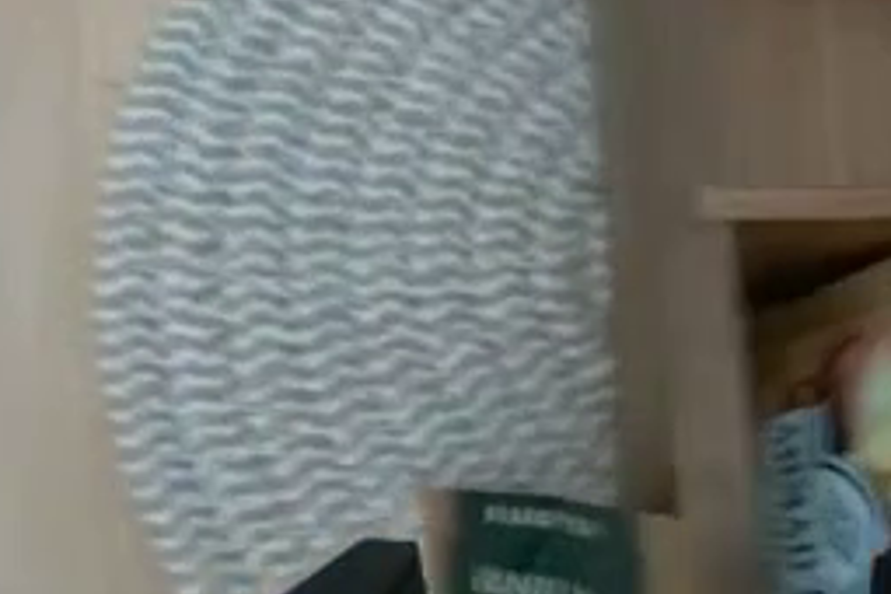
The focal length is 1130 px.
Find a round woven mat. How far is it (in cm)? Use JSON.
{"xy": [347, 228], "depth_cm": 18.0}
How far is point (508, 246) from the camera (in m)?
0.181
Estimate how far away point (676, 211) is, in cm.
13.2
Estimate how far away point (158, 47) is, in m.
0.185
